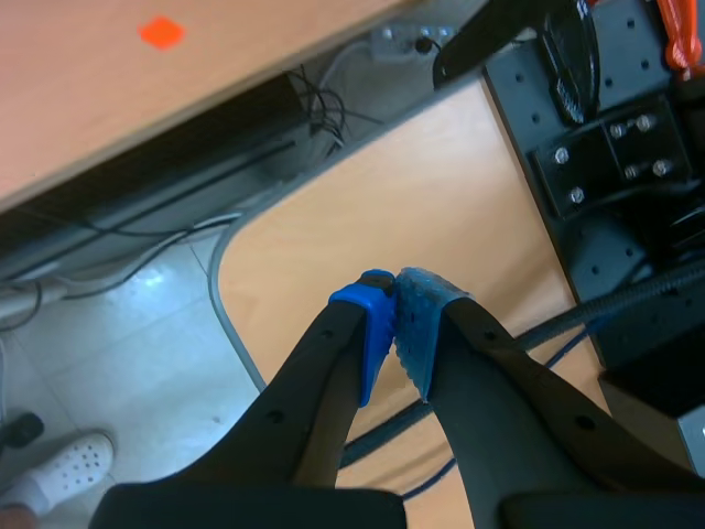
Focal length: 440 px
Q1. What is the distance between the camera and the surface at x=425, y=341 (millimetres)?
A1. 113 millimetres

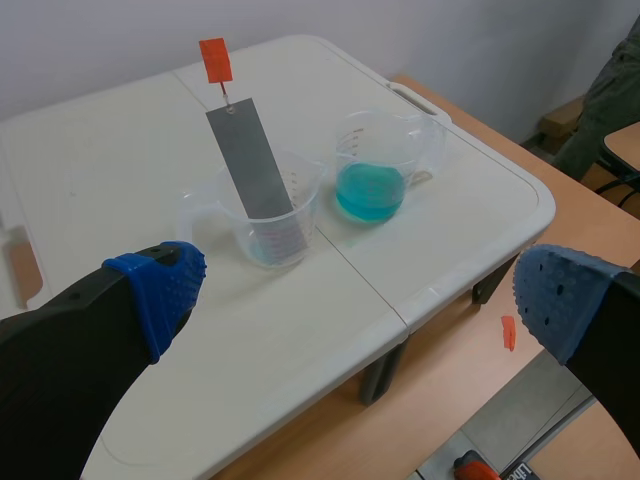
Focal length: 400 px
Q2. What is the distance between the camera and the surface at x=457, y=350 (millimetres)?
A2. 587 millimetres

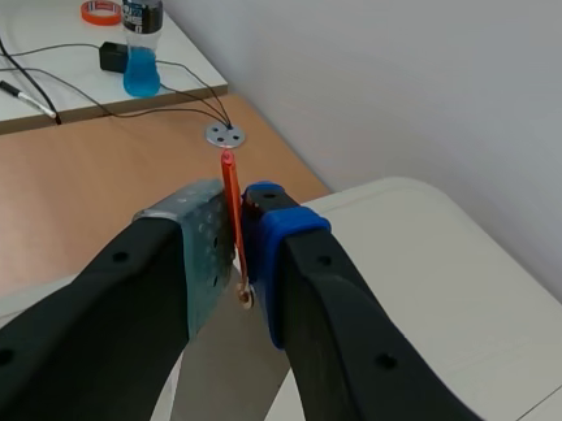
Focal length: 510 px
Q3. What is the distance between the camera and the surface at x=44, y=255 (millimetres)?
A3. 698 millimetres

